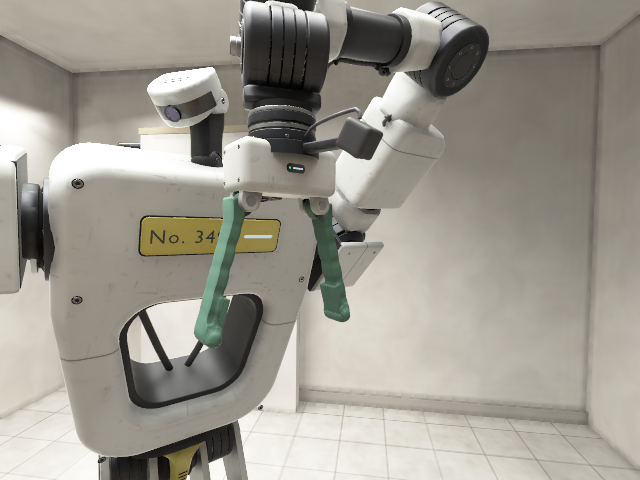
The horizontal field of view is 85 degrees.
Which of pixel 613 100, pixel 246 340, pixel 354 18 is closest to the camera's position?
pixel 354 18

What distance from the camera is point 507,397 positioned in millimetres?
2610

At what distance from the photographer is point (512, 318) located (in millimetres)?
2587

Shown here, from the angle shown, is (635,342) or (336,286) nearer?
(336,286)

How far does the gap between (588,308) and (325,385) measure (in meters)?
2.025

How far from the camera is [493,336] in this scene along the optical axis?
261.0 centimetres

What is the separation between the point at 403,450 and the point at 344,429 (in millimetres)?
418

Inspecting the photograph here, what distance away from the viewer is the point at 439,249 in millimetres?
2644

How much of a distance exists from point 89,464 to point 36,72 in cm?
281.4

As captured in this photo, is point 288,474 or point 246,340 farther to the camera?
point 288,474

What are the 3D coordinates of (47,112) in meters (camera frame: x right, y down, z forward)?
(-2.181, -1.021, 2.795)

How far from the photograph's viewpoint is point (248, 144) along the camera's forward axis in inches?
11.11

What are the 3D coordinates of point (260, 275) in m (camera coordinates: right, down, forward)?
(-0.103, 0.061, 0.602)

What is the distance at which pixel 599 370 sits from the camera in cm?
239.6

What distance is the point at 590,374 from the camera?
2.491 m

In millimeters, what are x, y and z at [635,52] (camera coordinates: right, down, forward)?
(1918, -1140, 2123)

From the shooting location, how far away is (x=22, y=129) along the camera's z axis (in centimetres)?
259.7

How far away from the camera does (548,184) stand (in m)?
2.524

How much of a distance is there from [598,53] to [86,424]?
3.399 metres

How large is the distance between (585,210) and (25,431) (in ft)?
13.612

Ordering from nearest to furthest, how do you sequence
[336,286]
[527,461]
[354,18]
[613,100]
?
1. [336,286]
2. [354,18]
3. [527,461]
4. [613,100]

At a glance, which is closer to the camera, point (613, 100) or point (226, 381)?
point (226, 381)

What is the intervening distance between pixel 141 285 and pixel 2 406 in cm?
305.4
